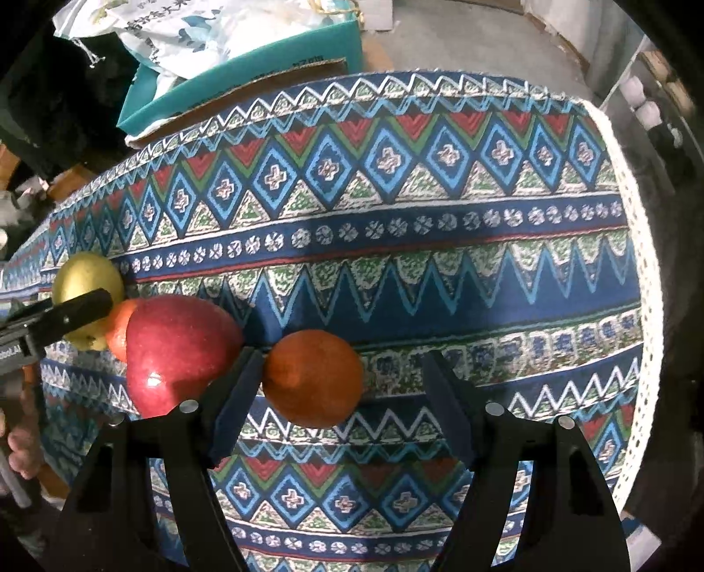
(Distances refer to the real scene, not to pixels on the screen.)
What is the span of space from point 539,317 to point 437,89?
0.152 m

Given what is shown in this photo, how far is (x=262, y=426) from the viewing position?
0.145 m

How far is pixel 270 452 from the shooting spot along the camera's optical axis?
0.141 m

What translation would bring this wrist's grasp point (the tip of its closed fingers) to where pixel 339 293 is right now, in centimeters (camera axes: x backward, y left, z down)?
(-2.0, 0.2, -3.2)

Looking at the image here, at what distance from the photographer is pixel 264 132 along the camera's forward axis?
152 millimetres

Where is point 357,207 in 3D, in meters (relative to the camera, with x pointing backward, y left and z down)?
(-0.150, -0.009, -0.044)

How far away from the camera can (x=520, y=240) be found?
0.129 m

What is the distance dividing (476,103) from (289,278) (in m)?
0.164

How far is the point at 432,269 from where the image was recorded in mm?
141

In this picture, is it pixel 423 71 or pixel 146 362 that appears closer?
pixel 146 362

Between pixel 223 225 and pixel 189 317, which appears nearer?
pixel 189 317

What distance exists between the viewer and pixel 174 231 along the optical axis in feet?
0.553

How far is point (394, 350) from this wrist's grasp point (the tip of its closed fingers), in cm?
3.0

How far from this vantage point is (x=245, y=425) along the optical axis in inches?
5.77

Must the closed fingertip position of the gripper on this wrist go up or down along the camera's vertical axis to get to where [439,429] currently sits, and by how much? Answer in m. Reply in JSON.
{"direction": "down", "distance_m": 0.042}

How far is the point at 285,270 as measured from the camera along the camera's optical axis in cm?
15.5

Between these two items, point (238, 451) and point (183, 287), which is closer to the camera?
point (238, 451)

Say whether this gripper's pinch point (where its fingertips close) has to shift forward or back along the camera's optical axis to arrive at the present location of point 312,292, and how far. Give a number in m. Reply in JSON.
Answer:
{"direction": "forward", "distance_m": 0.023}

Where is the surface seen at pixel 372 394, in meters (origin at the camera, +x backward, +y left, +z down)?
(-0.137, -0.017, 0.059)

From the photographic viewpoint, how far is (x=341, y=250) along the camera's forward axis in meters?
0.151

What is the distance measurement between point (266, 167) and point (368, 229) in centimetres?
7.6

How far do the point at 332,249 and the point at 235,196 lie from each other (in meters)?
0.075

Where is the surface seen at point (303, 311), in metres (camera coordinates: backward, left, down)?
(-0.152, 0.021, 0.015)

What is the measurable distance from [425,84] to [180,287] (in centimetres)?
21.4

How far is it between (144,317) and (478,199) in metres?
0.184
